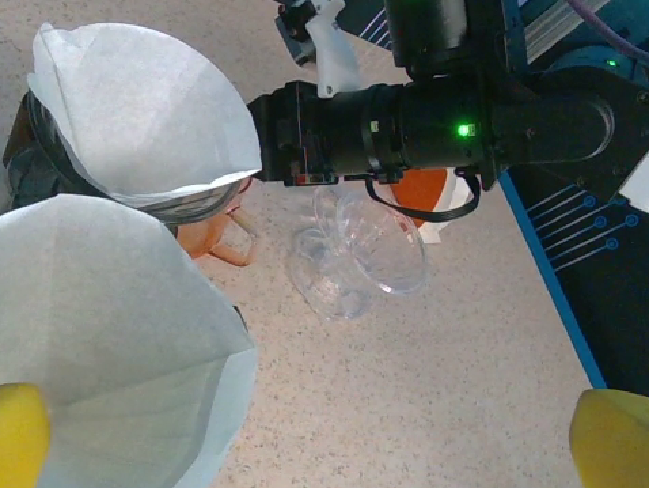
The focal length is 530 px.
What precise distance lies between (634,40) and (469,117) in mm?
674

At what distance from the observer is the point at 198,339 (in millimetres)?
194

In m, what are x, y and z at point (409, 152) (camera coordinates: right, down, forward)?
(0.051, -0.055, 0.319)

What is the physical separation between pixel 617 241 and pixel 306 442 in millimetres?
603

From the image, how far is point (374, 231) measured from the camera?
20.89 inches

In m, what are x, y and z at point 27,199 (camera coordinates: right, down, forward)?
(-0.154, -0.023, 0.265)

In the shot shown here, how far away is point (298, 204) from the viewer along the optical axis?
1.794ft

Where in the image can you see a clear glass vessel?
(361, 264)

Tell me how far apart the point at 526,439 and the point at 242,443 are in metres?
0.358

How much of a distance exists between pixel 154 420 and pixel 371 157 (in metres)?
0.203

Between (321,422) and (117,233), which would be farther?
(321,422)

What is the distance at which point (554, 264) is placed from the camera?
86.5 cm

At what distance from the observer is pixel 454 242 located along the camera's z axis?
70.3cm

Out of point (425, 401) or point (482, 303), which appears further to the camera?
point (482, 303)

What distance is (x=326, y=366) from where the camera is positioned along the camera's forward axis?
1.547 feet

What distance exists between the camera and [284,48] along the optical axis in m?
0.669

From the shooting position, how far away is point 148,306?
0.194 m
